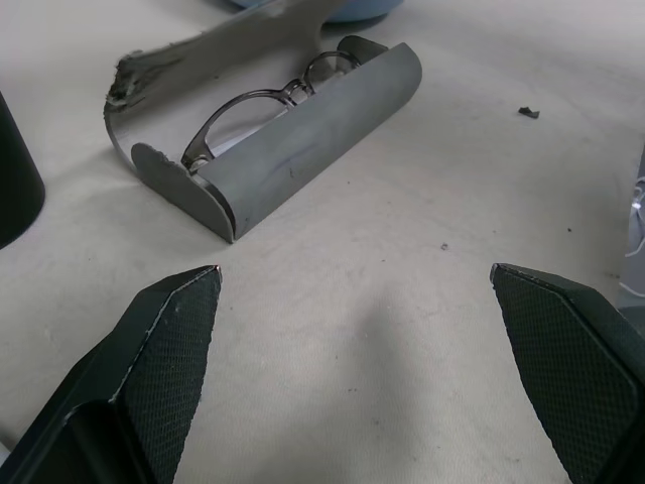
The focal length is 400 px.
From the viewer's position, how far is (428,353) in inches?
5.31

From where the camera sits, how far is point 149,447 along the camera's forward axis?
0.207ft

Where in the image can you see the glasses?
(264,98)

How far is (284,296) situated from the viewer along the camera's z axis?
145mm

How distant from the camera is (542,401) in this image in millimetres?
79

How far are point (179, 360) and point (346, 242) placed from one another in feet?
0.324

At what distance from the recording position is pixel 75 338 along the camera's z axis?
127 millimetres

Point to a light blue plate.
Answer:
(353, 9)

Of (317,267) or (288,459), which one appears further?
(317,267)

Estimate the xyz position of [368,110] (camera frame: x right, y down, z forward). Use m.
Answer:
(0.024, -0.070, 0.203)

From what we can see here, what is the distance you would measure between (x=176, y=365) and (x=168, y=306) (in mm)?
11

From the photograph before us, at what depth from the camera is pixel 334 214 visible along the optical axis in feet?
0.573

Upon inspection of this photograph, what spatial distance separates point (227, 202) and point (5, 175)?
0.079m

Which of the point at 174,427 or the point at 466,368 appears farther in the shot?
the point at 466,368

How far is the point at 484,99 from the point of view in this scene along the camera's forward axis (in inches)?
9.97

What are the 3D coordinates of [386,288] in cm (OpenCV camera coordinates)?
(2.4, 1.6, 15.1)

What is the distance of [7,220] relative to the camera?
145 millimetres

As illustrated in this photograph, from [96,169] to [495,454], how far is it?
0.192 m

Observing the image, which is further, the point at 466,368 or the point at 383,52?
the point at 383,52
